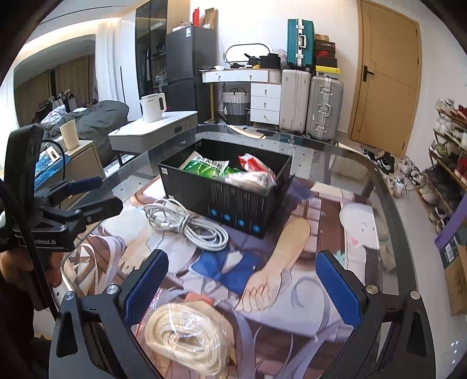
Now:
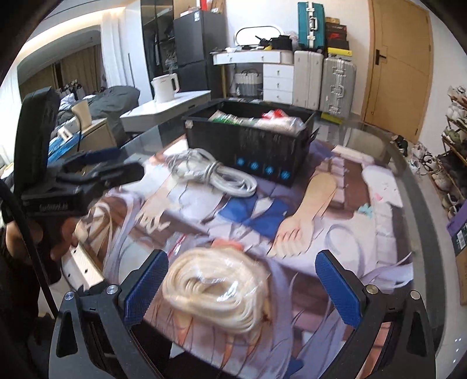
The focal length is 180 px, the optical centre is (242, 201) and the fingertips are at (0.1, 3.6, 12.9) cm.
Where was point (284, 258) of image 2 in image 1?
[250, 312]
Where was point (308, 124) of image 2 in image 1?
[283, 172]
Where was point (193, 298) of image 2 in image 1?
[170, 346]
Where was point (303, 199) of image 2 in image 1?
[273, 251]
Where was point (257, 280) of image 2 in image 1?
[222, 336]
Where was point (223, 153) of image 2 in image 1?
[197, 203]
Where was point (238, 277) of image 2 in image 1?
[206, 333]
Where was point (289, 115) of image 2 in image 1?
[264, 163]
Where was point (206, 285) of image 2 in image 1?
[180, 337]
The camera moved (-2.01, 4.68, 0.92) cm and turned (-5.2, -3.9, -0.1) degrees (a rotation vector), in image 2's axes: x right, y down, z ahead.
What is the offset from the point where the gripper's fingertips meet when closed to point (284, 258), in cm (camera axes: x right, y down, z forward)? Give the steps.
Match in image 1: (250, 312)
Lens distortion: too large to triangulate
Estimated depth ≈ 16.0 cm
Right of the camera ≈ 4.0 cm
Down from the camera ≈ 5.4 cm
Offset = (right, down, depth) - fingertips = (4.0, 5.4, 16.0) - (0.1, 3.6, 12.9) = (3.9, 1.8, 3.1) cm
Is that point where the fingertips would close? no
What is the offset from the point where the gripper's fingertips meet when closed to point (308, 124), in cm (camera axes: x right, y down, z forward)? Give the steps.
Match in image 1: (283, 172)
Lens distortion: too large to triangulate
Estimated depth ≈ 22.2 cm
Right of the camera ≈ 9.2 cm
Down from the camera ≈ -10.8 cm
Offset = (right, down, depth) - fingertips = (9.2, -10.8, 22.2) - (0.1, 3.6, 12.9) = (9.1, -14.4, 9.3) cm
Is that point where the fingertips would close? no
